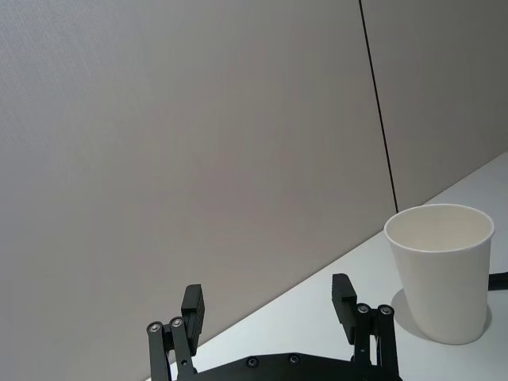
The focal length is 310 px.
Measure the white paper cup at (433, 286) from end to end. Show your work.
Actual size ≈ 12.6 cm
Edge pixels: (429, 337), (441, 204)
Size in the image = sqrt((441 - 429)^2 + (337 - 204)^2) = 134 px
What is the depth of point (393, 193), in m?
0.515
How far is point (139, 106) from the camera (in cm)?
32.3
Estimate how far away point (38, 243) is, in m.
0.296
